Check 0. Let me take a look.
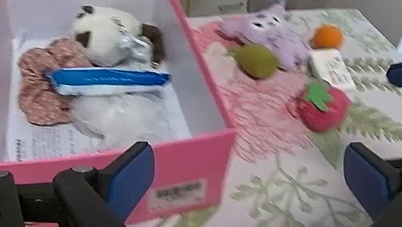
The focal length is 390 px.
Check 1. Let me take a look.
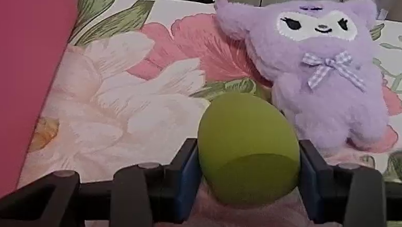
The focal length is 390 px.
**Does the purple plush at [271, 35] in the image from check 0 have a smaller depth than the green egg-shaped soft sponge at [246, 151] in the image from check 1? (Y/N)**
N

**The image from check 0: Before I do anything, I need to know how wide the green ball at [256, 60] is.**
1.8 inches

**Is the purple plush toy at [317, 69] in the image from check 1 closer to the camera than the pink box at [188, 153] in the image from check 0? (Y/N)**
Y

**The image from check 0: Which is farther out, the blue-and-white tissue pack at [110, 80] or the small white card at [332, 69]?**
The small white card

